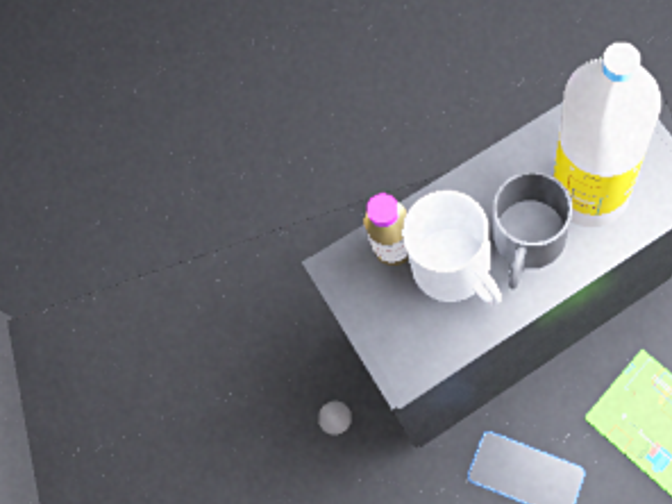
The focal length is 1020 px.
I need the actual distance from the spot at column 514, row 169 to the mug at column 450, row 244, not the on-screen one. Give it in feet. Format: JSON
Answer:
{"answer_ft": 0.4}
Straight-line distance, the bottle at column 605, row 135 to the spot at column 94, row 341 in feet? Format: JSON
Answer:
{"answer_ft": 2.8}
Along the viewing direction, how far away is the spot at column 582, row 468 in feet? Format: JSON
Answer:
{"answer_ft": 4.4}
The spot at column 582, row 468 and the spot at column 457, row 146: distance in feet? Format: JSON
Answer:
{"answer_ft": 4.2}
